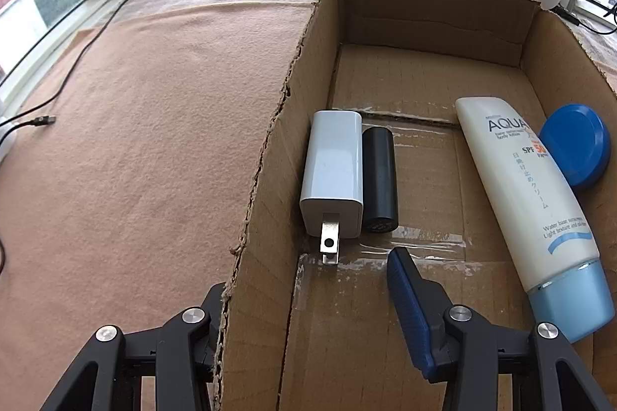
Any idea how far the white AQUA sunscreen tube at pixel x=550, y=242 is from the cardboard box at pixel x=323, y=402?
4.4 inches
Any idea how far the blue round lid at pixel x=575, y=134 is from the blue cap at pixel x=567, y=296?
3.6 inches
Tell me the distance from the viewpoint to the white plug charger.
4.3 inches
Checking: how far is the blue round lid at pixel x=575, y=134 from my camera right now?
5.0 inches
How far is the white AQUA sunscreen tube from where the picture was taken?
3.9 inches
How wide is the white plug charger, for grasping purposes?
0.9 inches
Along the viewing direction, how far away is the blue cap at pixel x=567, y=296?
3.4 inches
